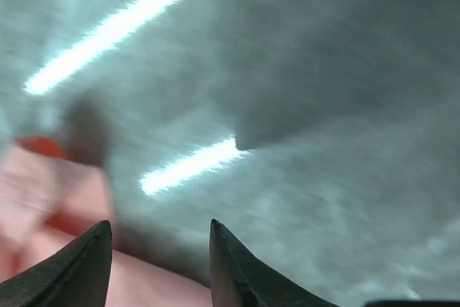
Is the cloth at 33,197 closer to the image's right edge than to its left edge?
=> no
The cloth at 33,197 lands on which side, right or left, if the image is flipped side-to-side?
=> right
